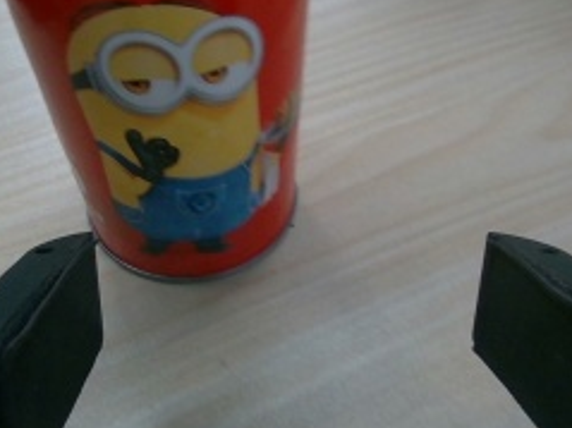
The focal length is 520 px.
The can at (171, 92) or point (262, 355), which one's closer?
the can at (171, 92)

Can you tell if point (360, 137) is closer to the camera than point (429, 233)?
no

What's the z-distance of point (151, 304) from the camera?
148 mm

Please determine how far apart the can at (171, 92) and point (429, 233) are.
101 mm

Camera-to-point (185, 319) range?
146 mm

